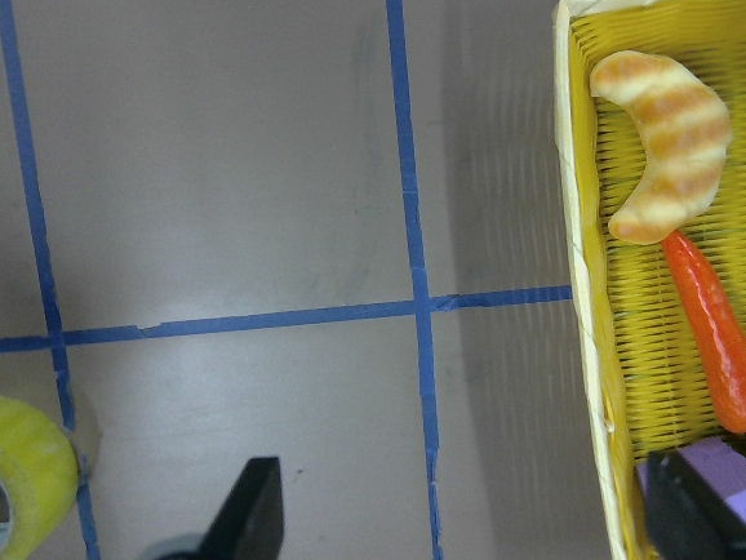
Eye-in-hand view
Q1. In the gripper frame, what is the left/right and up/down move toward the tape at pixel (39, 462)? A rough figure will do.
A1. Left 251 millimeters, down 96 millimeters.

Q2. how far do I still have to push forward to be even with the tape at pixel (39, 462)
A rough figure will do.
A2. 203 millimeters.

